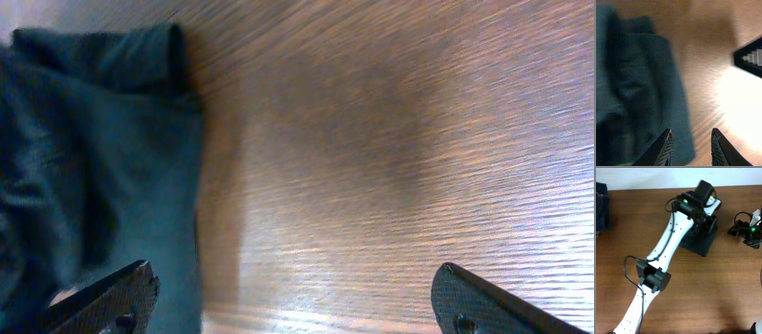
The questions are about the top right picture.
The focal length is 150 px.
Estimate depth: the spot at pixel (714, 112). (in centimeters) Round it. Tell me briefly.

From where the picture was taken, the spot at pixel (714, 112) is about 24 centimeters away.

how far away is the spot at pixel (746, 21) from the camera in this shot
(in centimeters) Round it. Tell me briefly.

The z-distance from the camera to the spot at pixel (746, 21) is 25 centimeters.

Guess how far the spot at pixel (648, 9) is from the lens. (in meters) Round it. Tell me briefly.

In this image, the depth of the spot at pixel (648, 9) is roughly 0.22 meters.

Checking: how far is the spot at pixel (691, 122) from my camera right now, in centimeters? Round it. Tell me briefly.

From the viewpoint of this photo, the spot at pixel (691, 122) is 23 centimeters away.

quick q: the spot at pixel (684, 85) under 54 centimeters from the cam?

yes

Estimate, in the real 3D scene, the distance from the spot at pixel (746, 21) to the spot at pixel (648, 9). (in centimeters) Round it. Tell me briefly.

Straight-line distance, the spot at pixel (746, 21) to the spot at pixel (648, 9): 16 centimeters.

